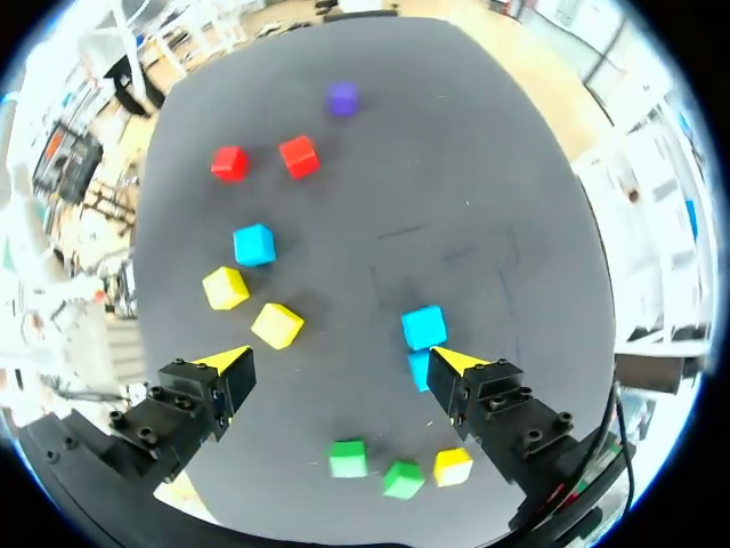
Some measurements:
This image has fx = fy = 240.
the spot at <262, 359> distance from lens - 0.218 m.
the spot at <492, 259> distance from lens - 0.217 m.
the spot at <333, 456> distance from lens - 0.171 m.
the spot at <235, 429> distance from lens - 0.206 m.
the spot at <443, 218> distance from lens - 0.227 m.
the spot at <317, 66> distance from lens - 0.278 m.
direct distance the spot at <317, 66>–the spot at <289, 246> - 0.293 m.
